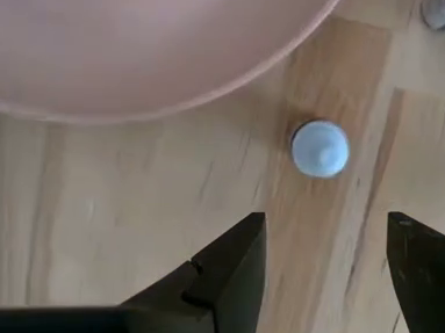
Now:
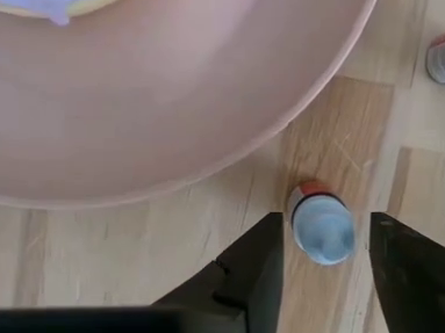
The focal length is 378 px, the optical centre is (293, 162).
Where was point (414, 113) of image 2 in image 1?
[408, 57]
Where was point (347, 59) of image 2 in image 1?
[347, 3]
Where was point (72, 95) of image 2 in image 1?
[87, 25]
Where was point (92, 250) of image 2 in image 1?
[103, 176]
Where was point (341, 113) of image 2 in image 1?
[339, 54]
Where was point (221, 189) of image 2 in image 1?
[225, 123]
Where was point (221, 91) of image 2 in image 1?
[228, 23]
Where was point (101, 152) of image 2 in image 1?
[116, 75]
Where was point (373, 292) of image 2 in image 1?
[364, 225]
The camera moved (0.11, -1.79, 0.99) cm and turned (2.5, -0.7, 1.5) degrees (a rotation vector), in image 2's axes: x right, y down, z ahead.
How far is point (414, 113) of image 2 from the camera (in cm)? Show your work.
Same point in image 1: (408, 57)
Lens distortion: small
Corrected for the turn = (408, 57) rotated by (-2.5, 0.7, -1.5) degrees = (409, 71)
Parallax in y = 71 - 113 = -42 px
Pixels from centre = 71 - 162 = -91 px
Depth = (focal length * move down - pixels from centre * move ahead) / parallax = (378 * (-1.79) - (-91) * 0.99) / (-42) = (-676.62 - (-90.09)) / (-42) = -586.53 / (-42) = 14.0 cm
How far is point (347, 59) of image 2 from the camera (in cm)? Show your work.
Same point in image 1: (347, 3)
Lens distortion: small
Corrected for the turn = (347, 3) rotated by (-2.5, 0.7, -1.5) degrees = (347, 20)
Parallax in y = 20 - 59 = -39 px
Pixels from centre = 20 - 162 = -142 px
Depth = (focal length * move down - pixels from centre * move ahead) / parallax = (378 * (-1.79) - (-142) * 0.99) / (-39) = (-676.62 - (-140.58)) / (-39) = -536.04 / (-39) = 13.7 cm
